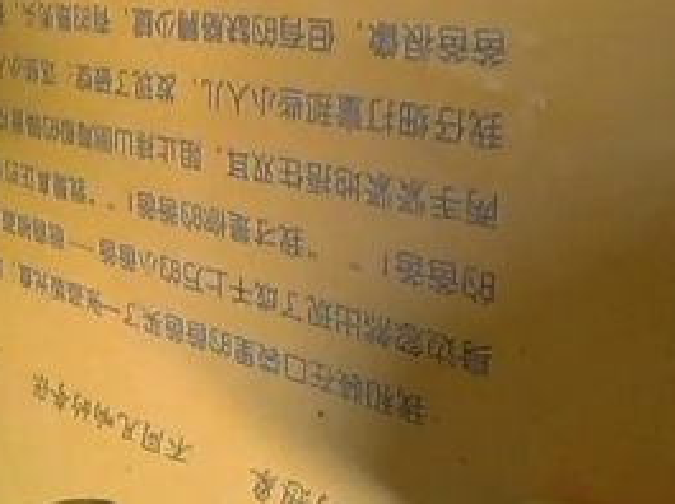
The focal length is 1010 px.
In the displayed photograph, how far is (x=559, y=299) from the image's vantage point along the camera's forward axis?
0.086 m

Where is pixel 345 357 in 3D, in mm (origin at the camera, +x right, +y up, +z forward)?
(1, -11, 103)

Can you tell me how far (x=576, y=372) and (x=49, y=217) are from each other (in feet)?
0.246

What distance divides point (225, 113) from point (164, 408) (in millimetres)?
39

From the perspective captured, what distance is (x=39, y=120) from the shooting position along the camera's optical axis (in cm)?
12.9

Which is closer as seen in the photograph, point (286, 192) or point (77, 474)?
point (286, 192)

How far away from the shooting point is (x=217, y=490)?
120 millimetres

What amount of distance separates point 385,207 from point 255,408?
3.1cm

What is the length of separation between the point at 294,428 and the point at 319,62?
0.040m

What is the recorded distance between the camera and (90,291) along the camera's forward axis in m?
0.129

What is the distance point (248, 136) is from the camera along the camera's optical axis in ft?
0.345

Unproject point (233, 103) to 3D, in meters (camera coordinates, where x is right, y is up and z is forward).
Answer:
(-0.011, 0.016, 0.106)

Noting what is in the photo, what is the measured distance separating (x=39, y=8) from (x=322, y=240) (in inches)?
2.06

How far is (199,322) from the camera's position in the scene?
116mm

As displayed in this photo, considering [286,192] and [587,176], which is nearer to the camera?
[587,176]

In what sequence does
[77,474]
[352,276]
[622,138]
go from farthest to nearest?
[77,474], [352,276], [622,138]

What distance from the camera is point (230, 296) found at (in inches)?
4.41

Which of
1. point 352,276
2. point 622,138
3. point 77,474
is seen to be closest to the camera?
point 622,138

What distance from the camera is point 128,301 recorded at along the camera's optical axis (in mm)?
124

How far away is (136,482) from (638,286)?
0.075 metres

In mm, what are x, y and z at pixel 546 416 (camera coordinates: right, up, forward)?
(18, -14, 90)

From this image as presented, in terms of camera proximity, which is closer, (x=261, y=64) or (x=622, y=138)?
(x=622, y=138)

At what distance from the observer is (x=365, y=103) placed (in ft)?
0.310
